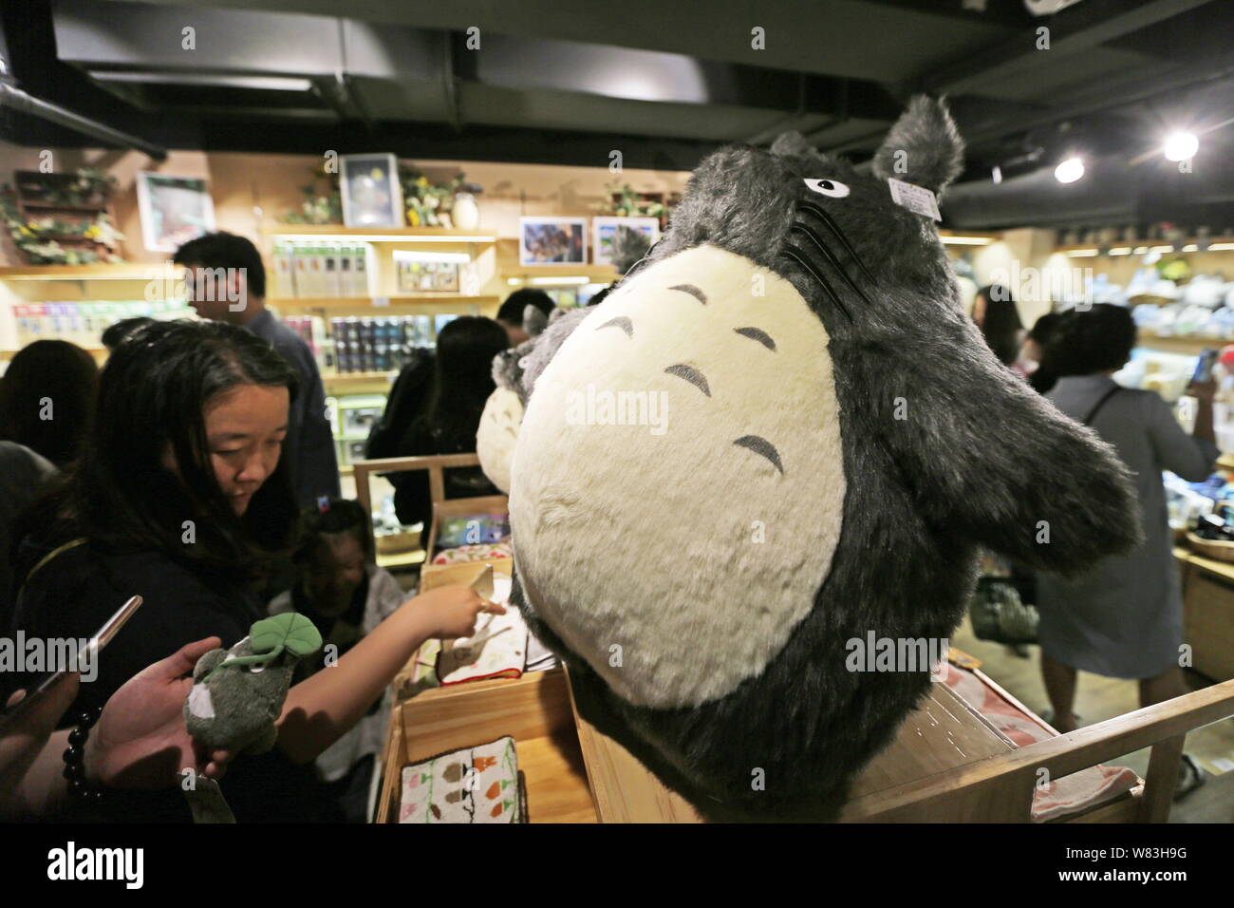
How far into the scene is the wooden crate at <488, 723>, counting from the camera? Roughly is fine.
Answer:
93 cm.
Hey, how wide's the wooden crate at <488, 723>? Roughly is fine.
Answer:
26 cm.
